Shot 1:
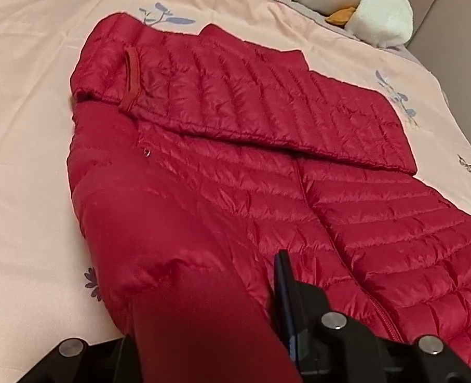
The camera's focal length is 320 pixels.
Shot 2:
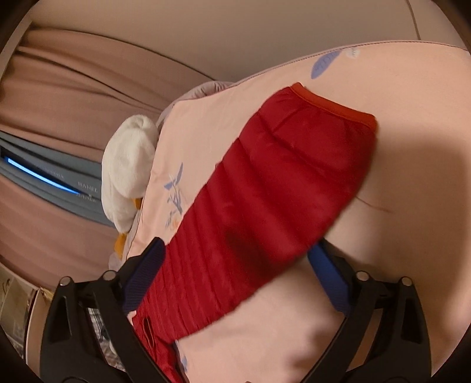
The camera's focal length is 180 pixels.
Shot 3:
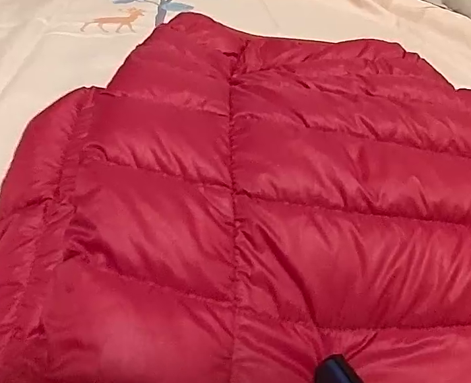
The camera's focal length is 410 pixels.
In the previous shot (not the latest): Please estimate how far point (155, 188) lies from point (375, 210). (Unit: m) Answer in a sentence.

Measured in 3D, the distance from point (155, 188) to point (375, 210) is 0.542 m.

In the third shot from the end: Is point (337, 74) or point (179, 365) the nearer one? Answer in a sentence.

Looking at point (337, 74) and point (179, 365), the camera sits closer to point (179, 365).

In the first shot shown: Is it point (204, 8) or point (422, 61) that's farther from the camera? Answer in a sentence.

Checking point (204, 8) against point (422, 61), the farther from the camera turns out to be point (422, 61).

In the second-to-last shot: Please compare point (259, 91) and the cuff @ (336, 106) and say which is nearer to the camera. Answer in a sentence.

Between point (259, 91) and the cuff @ (336, 106), the one more in the foreground is the cuff @ (336, 106).

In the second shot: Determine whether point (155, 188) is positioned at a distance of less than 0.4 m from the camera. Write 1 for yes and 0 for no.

0

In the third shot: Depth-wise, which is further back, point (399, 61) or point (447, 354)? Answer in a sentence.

Measured from the camera, the farther of point (399, 61) and point (447, 354) is point (399, 61).

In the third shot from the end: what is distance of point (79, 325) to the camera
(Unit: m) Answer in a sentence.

The z-distance from the camera to point (79, 325) is 0.173 m.

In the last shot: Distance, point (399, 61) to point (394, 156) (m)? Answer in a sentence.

The 3D distance between point (399, 61) and point (394, 156) comes to 0.113 m.

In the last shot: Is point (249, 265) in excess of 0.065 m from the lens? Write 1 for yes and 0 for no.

1

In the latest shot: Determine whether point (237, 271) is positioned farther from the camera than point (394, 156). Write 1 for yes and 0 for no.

0

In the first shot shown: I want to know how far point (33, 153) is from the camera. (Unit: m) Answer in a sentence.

The camera is separated from point (33, 153) by 0.245 m.

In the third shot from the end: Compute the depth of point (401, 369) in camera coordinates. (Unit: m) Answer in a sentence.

The camera depth at point (401, 369) is 0.068 m.

